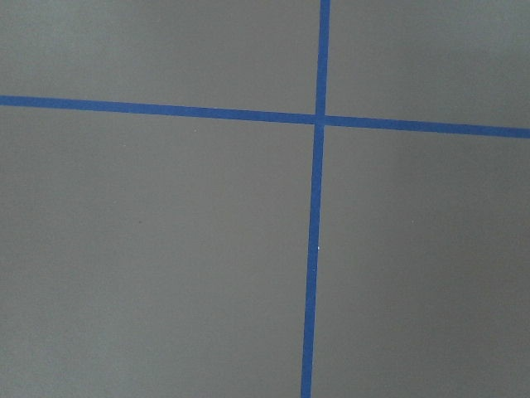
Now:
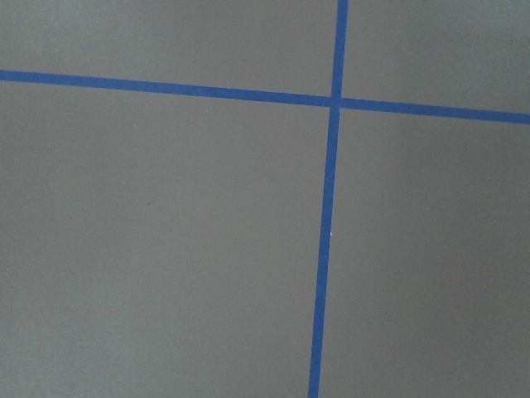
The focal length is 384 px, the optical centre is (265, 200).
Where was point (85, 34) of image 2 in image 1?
[75, 59]
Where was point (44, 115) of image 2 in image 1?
[36, 138]
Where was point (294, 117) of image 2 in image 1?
[280, 134]
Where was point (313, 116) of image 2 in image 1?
[298, 133]
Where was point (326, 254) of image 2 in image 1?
[315, 268]
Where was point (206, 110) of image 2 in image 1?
[194, 130]
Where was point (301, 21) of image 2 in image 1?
[284, 43]
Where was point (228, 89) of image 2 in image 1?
[215, 109]
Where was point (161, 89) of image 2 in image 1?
[149, 111]
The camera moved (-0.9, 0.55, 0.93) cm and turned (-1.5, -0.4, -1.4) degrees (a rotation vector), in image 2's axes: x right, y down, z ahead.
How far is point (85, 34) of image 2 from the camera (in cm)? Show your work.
Same point in image 1: (75, 59)
Lens distortion: small
Corrected for the turn = (75, 59) rotated by (1.5, 0.4, 1.4) degrees = (80, 43)
Shift in y = 43 - 34 = 9 px, too small to triangulate
Depth ≈ 36.9 cm
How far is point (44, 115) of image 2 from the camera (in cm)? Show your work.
Same point in image 1: (36, 138)
Lens distortion: small
Corrected for the turn = (36, 138) rotated by (1.5, 0.4, 1.4) degrees = (40, 122)
Shift in y = 122 - 115 = 7 px, too small to triangulate
Depth ≈ 37.0 cm
